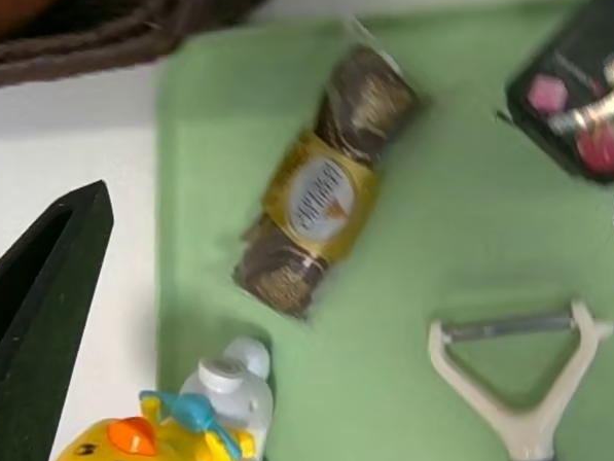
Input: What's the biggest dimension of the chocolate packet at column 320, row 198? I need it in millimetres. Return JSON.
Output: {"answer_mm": 114}
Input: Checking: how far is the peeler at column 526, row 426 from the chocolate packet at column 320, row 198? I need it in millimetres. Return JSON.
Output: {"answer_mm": 120}
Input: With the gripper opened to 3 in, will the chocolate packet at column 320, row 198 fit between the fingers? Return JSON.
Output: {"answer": true}
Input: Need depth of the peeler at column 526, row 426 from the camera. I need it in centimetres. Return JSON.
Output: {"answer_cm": 25.8}
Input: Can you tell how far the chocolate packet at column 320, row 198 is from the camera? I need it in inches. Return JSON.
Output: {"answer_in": 10.6}
